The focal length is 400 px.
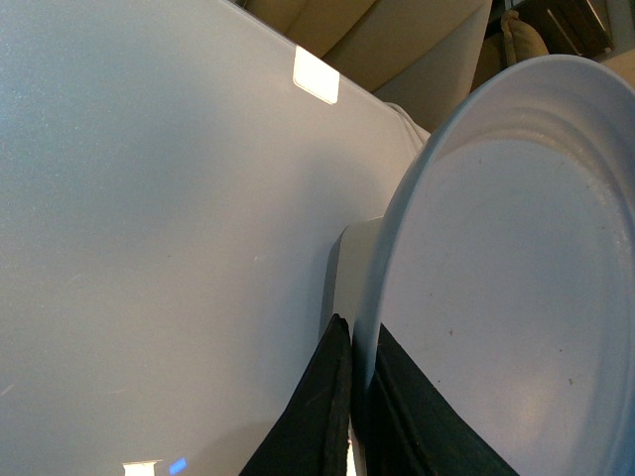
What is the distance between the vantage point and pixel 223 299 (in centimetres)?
40.5

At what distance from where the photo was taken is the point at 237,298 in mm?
415

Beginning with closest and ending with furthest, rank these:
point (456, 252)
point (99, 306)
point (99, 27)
point (456, 252)
point (99, 306)
point (99, 27)

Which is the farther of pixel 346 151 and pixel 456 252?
pixel 346 151

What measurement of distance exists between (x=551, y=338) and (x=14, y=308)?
13.73 inches

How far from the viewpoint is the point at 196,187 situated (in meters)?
0.411

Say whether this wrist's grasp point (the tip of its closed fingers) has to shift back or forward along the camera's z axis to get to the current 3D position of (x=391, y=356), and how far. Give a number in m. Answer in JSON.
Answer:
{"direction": "back", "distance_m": 0.020}

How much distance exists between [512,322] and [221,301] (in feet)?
1.022

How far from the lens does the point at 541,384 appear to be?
0.493 feet

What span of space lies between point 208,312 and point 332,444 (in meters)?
0.351

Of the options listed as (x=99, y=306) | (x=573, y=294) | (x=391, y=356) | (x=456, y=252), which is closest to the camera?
(x=391, y=356)

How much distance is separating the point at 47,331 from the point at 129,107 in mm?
216

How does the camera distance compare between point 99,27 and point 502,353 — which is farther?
point 99,27

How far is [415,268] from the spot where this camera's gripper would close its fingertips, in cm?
3.1

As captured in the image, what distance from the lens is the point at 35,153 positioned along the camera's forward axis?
1.054 ft

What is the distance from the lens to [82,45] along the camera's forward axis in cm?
36.1

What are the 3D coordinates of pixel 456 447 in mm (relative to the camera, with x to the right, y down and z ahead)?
(22, 32, 62)

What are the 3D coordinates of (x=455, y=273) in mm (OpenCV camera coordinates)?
(45, 10, 129)

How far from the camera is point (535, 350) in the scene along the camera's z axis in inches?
5.86

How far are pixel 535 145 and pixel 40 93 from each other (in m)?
0.376

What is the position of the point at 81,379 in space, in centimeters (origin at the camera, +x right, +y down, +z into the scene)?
(-18.8, 10.9, 31.4)

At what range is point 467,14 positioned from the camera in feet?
2.052

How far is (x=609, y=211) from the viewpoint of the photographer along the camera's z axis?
0.177 meters

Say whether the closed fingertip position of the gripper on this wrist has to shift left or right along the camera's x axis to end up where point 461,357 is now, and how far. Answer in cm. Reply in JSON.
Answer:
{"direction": "right", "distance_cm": 3.9}

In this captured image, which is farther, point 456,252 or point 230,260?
point 230,260

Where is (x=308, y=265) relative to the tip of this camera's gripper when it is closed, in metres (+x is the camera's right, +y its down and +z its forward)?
(-0.019, 0.005, 0.382)

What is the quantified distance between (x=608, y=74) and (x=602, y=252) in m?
0.079
